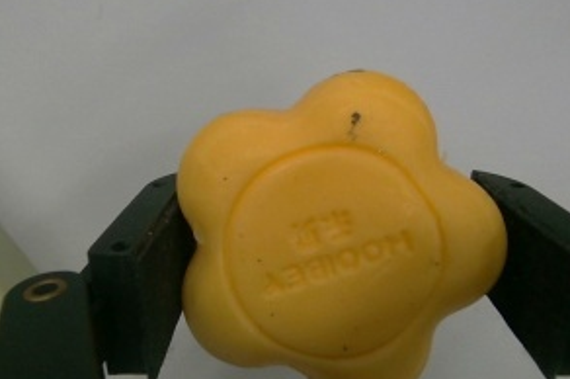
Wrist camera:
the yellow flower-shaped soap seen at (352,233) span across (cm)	5.2
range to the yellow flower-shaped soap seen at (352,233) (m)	0.068
